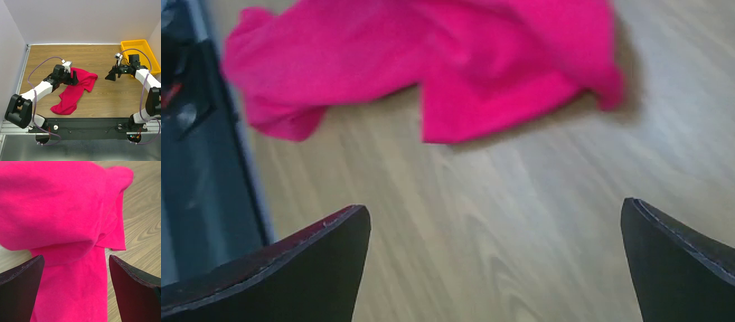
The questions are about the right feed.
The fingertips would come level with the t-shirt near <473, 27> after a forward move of 6.3 in.
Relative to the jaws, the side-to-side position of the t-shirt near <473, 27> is 0.6 in to the left.
